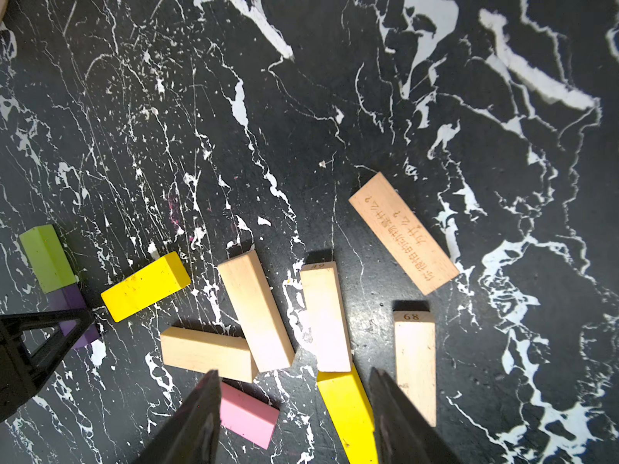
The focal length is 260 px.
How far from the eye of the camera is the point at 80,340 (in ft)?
0.847

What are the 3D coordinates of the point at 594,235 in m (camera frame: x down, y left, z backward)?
(0.002, -0.161, -0.154)

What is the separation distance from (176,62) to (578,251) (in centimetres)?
28.8

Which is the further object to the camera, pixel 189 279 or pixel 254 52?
pixel 189 279

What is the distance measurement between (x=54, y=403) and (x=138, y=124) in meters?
0.357

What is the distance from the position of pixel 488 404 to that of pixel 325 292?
0.136 metres

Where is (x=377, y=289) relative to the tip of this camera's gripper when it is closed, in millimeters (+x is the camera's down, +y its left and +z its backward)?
(-13, -52, -94)

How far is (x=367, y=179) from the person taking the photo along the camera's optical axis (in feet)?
0.578

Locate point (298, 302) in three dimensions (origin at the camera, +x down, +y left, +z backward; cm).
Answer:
(5.2, 0.9, -20.6)

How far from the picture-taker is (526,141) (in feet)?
0.501

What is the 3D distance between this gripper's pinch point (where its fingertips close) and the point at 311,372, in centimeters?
13.5

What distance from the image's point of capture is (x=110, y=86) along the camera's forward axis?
20.9 cm

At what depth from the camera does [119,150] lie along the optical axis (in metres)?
0.219

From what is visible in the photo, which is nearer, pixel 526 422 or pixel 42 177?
pixel 526 422

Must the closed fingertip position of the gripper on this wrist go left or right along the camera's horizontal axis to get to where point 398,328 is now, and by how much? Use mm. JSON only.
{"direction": "right", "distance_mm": 63}

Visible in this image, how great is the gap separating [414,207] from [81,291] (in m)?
0.330

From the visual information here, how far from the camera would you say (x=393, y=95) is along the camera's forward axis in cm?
16.3

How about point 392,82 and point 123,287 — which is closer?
point 392,82

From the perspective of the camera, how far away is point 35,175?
0.248m

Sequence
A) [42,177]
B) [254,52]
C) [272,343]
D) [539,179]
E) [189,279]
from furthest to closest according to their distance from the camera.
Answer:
[42,177] > [189,279] > [272,343] > [254,52] > [539,179]

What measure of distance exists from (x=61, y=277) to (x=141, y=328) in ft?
0.297

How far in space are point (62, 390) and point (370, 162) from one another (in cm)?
43.2

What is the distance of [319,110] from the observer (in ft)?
0.574

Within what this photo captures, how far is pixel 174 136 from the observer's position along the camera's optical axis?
204mm

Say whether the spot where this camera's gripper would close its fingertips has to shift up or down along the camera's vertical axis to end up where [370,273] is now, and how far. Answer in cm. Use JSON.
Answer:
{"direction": "up", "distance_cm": 2.4}

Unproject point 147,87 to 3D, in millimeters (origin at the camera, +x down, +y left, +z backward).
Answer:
(-107, 128, -201)

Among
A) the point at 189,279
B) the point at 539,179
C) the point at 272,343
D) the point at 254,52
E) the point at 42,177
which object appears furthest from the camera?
the point at 42,177
